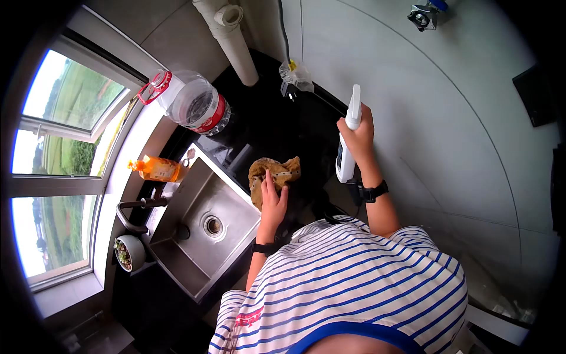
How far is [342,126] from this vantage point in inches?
14.19

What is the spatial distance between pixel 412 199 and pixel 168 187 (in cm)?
105.4

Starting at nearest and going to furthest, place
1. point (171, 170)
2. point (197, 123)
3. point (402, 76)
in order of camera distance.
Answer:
point (402, 76) → point (197, 123) → point (171, 170)

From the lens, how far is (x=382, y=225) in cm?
37.1

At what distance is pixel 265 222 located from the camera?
45.7 cm

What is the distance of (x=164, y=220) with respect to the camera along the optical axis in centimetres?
72.8

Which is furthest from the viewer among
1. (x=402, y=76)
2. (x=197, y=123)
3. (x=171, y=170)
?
(x=171, y=170)

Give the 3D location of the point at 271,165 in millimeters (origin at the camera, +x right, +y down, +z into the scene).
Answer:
(-60, -84, 609)

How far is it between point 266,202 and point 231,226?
1.515 ft

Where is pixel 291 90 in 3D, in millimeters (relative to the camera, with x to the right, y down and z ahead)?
(5, -253, 412)

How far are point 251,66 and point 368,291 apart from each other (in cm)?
71.6

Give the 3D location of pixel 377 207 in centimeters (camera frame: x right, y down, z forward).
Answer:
(20.2, 4.1, 37.8)

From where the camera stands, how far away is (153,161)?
51.1 centimetres

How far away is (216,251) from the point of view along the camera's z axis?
0.859 m

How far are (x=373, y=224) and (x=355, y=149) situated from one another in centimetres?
18.2

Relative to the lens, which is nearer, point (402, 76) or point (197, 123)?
point (402, 76)

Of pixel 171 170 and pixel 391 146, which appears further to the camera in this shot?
pixel 171 170

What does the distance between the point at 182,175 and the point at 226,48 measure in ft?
1.737

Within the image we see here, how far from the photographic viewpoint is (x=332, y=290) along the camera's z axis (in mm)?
205

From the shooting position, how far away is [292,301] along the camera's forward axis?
20.7cm

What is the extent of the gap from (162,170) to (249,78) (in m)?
0.485

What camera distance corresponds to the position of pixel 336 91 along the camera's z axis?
527 mm
